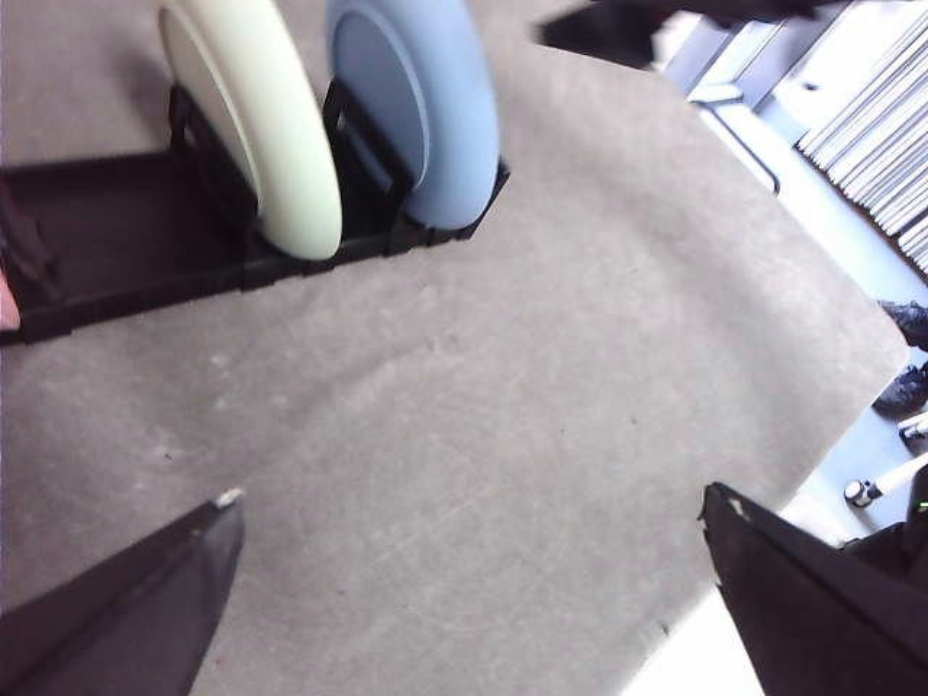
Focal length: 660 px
The rack at column 116, row 232 is at a depth of 41.8 centimeters.
Taken left-right from the claw, the rack at column 116, row 232 is located 22.7 centimeters left.
